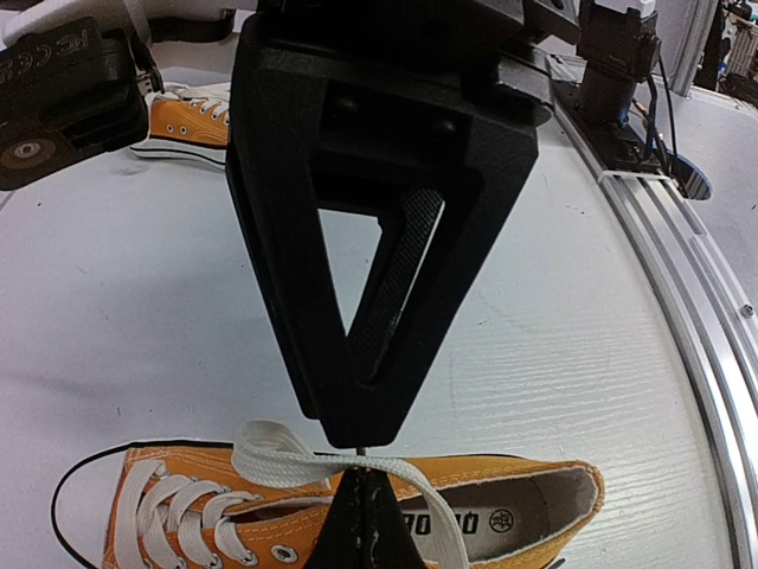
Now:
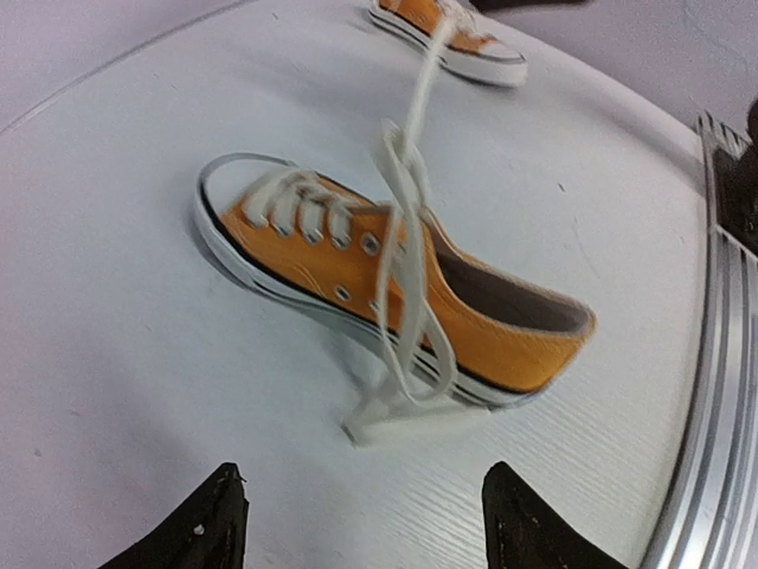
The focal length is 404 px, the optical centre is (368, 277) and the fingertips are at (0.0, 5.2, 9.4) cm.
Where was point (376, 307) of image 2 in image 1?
out of view
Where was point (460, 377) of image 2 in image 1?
out of view
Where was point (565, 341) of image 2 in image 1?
[580, 524]
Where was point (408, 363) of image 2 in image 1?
out of view
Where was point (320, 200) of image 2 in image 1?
[190, 508]
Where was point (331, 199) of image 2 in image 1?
[197, 502]
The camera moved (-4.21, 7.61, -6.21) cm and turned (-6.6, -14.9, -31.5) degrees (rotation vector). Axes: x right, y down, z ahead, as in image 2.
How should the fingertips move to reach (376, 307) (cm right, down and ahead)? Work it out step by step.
Match in image 1: out of view, so can't triangulate
Depth ~ 19.5 cm
Right of the camera = (x - centre x) * depth / focal length = (376 - 368) * 19.5 / 404 = 0.4 cm
Down from the camera = (y - centre y) * depth / focal length = (307 - 277) * 19.5 / 404 = 1.4 cm
From the fingertips = (right, down, depth) - fingertips = (0.4, 1.4, 19.5) - (0.0, 5.2, 9.4) = (0.4, -3.8, 10.1) cm
Would the fingertips close on that exact spot? no
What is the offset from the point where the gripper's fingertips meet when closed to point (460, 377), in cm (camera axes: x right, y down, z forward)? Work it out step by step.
Match in image 1: out of view, so can't triangulate
Depth ~ 20.1 cm
Right of the camera ~ 4.7 cm
Down from the camera ~ 5.2 cm
From the fingertips = (right, down, depth) - fingertips = (4.7, 5.2, 20.1) - (0.0, 5.2, 9.4) = (4.7, 0.0, 10.7) cm
Would the fingertips close on that exact spot? no
